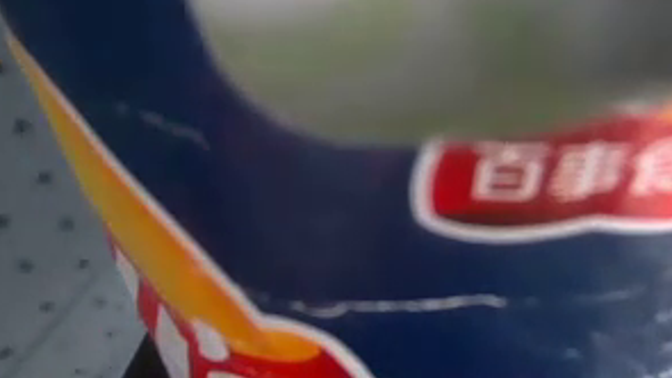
The distance from the camera to the surface at (7, 224) is 10 in.
The actual distance between the surface at (7, 224) and the surface at (5, 80) is close to 2 in.
As far as I can tell, the surface at (5, 80) is 10 in from the camera.
The surface at (1, 233) sits 10 in from the camera.
The estimated depth of the surface at (3, 278) from the camera is 10 in.
